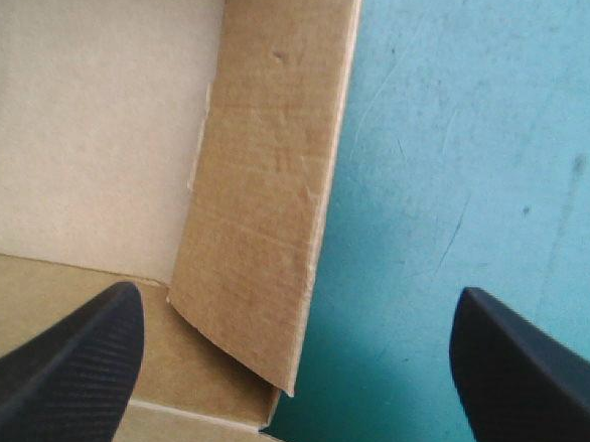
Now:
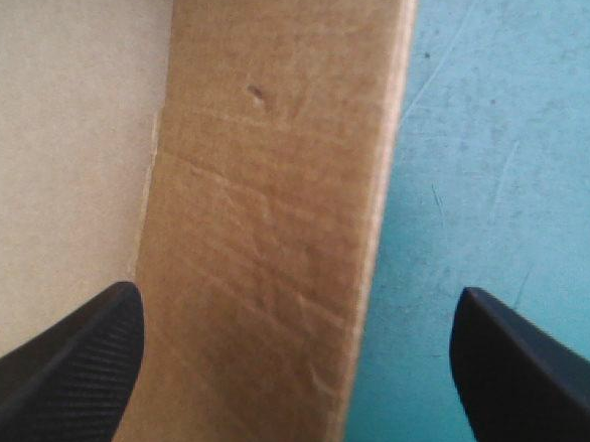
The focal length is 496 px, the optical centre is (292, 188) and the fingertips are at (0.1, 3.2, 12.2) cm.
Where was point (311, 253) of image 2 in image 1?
[308, 131]
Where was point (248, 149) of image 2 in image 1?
[272, 88]
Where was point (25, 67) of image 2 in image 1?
[115, 60]
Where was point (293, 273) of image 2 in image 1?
[298, 146]
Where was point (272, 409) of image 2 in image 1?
[285, 219]
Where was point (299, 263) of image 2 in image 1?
[301, 139]
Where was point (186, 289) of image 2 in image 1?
[230, 181]
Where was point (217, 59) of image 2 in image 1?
[253, 41]
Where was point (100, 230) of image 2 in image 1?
[162, 171]
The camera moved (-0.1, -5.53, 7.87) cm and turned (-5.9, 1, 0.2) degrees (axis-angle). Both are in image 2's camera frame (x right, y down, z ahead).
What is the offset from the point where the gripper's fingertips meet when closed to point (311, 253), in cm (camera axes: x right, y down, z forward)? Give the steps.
Same point in image 1: (308, 131)
Lens distortion: small
Corrected for the turn = (308, 131) rotated by (5.9, -1, -0.2) degrees = (299, 78)
Shift in y = 78 - 253 = -175 px
Pixels from centre = 78 - 188 = -110 px
Depth = (focal length * move down - pixels from centre * move ahead) / shift = (496 * (-5.53) - (-110) * 7.87) / (-175) = (-2742.88 - (-865.7)) / (-175) = -1877.18 / (-175) = 10.7 cm
Right of the camera = (x - centre x) * depth / focal length = (311 - 292) * 10.7 / 496 = 0.4 cm
Down from the camera = (y - centre y) * depth / focal length = (253 - 188) * 10.7 / 496 = 1.4 cm
Offset = (right, down, depth) - fingertips = (0.4, 1.4, 10.7) - (0.1, 3.2, 12.2) = (0.3, -1.8, -1.5) cm
Would the fingertips close on that exact spot? no
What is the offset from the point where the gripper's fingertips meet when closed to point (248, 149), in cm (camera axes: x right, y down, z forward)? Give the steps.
Same point in image 1: (272, 88)
Lens distortion: small
Corrected for the turn = (272, 88) rotated by (5.9, -1, -0.2) degrees = (262, 33)
Shift in y = 33 - 149 = -116 px
Pixels from centre = 33 - 188 = -155 px
Depth = (focal length * move down - pixels from centre * move ahead) / shift = (496 * (-5.53) - (-155) * 7.87) / (-116) = (-2742.88 - (-1219.85)) / (-116) = -1523.03 / (-116) = 13.1 cm
Right of the camera = (x - centre x) * depth / focal length = (248 - 292) * 13.1 / 496 = -1.2 cm
Down from the camera = (y - centre y) * depth / focal length = (149 - 188) * 13.1 / 496 = -1.0 cm
Offset = (right, down, depth) - fingertips = (-1.2, -1.0, 13.1) - (0.1, 3.2, 12.2) = (-1.3, -4.2, 0.9) cm
Would the fingertips close on that exact spot? no
